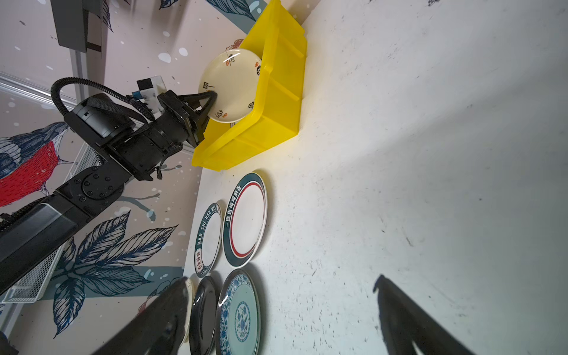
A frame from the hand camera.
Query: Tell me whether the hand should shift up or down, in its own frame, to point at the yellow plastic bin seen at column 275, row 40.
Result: Up
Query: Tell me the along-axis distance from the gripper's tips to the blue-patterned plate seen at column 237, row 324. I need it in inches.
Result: ~5.5 in
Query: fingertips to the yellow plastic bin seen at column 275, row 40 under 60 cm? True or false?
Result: True
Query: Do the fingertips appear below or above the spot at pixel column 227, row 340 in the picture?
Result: Above
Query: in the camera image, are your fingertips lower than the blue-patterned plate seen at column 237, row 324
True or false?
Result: False
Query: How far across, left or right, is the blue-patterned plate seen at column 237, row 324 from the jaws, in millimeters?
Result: 77 mm left
